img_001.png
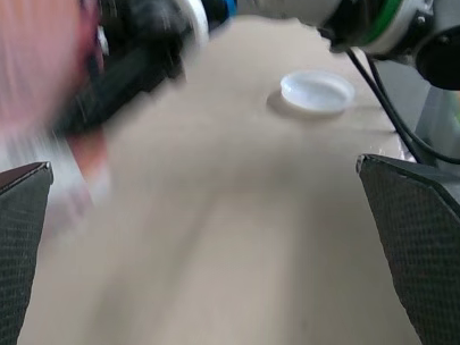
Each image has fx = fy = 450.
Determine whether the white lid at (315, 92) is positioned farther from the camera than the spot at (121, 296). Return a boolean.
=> True
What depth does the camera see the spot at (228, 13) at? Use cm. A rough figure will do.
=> ~27 centimeters.
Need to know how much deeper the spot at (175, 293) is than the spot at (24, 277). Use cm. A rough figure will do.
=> ~14 centimeters.
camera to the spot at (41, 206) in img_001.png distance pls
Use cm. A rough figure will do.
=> ~9 centimeters.
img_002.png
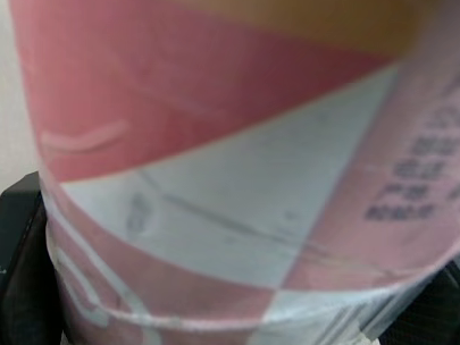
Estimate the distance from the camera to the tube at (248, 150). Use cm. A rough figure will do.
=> ~5 centimeters.
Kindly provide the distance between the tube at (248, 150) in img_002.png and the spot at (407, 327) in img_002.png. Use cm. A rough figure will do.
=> ~4 centimeters.
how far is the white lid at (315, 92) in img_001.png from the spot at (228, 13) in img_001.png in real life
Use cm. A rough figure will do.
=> ~17 centimeters.
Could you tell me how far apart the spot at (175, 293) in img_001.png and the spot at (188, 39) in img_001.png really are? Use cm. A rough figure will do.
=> ~13 centimeters.
